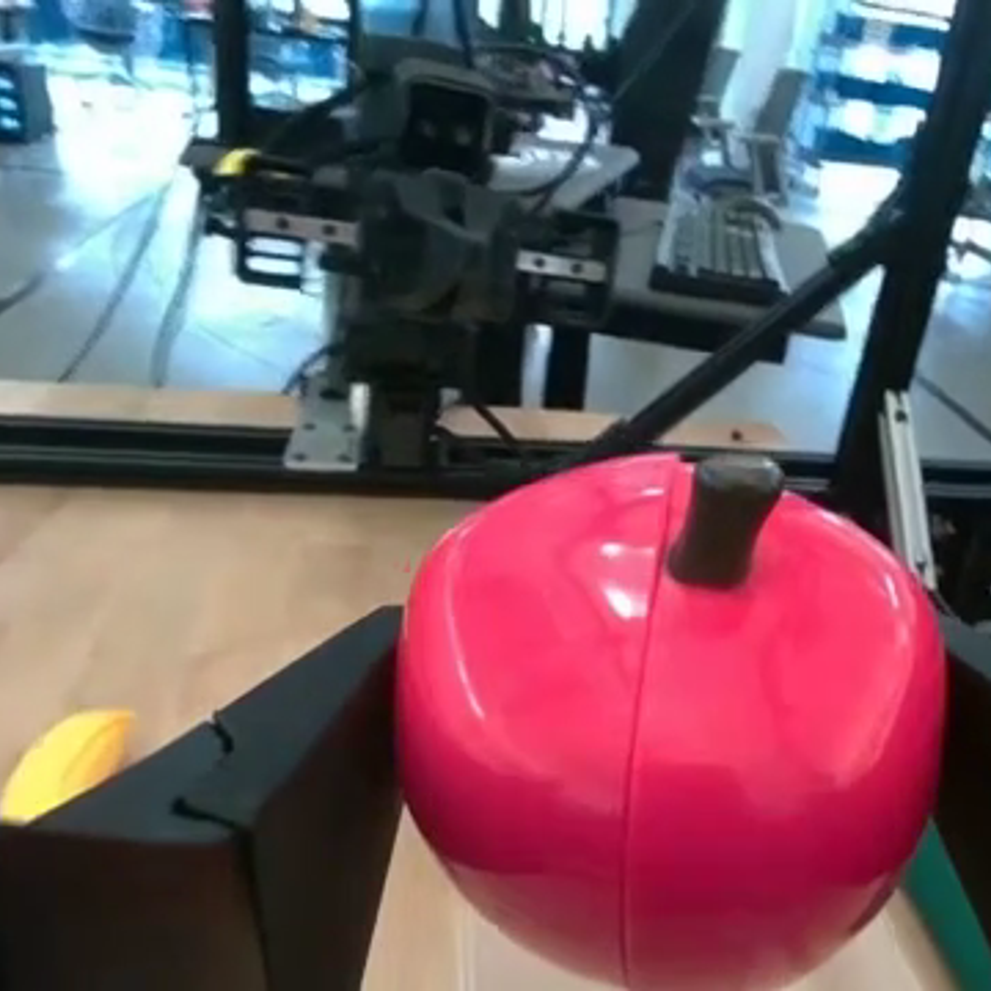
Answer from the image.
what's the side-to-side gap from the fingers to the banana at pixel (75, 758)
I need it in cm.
Left: 22.8 cm

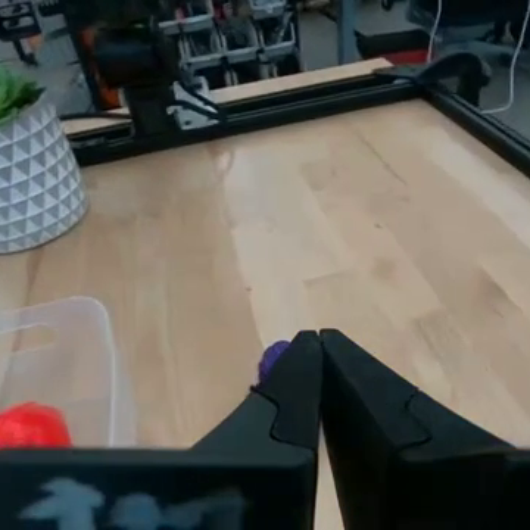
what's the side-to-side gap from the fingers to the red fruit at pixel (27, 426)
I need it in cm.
Left: 14.2 cm

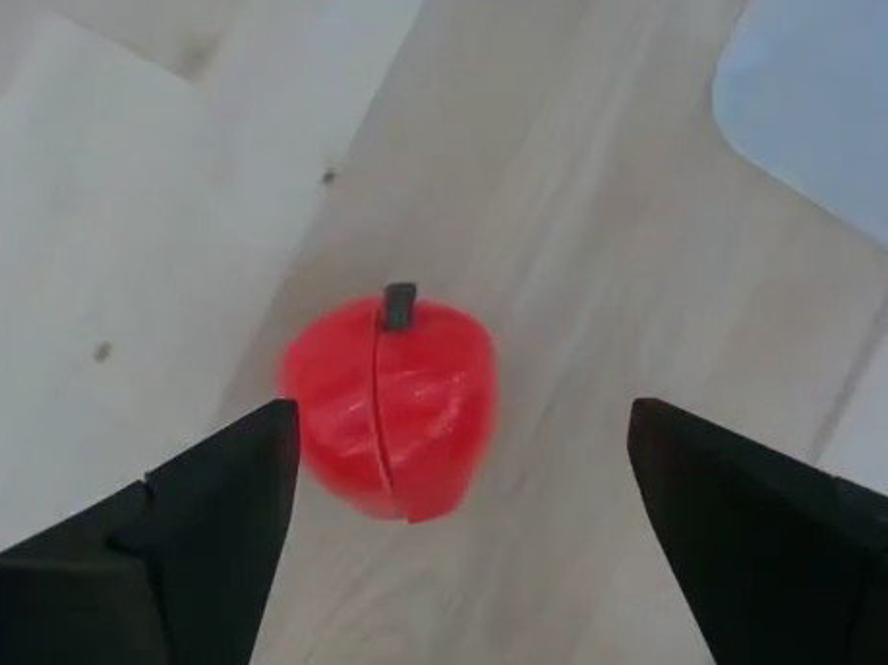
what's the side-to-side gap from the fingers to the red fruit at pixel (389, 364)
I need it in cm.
Left: 1.6 cm

